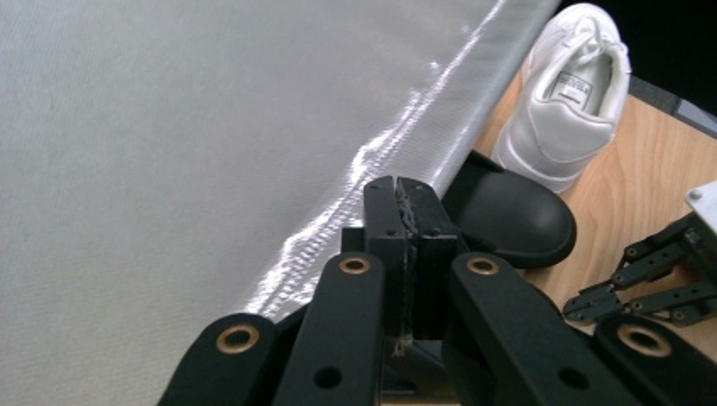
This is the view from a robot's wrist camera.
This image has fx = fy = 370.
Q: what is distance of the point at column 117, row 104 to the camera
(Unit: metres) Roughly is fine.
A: 0.14
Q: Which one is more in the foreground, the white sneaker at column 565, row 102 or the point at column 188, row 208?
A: point at column 188, row 208
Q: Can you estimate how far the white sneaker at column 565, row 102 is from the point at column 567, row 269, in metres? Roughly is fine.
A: 0.15
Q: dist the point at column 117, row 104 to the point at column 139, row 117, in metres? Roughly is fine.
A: 0.01
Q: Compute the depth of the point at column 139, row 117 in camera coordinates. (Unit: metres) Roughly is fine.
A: 0.14
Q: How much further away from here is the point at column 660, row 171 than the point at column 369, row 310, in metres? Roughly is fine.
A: 0.34
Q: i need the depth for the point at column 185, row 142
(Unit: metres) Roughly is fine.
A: 0.13
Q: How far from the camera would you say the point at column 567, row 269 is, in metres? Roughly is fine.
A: 0.34
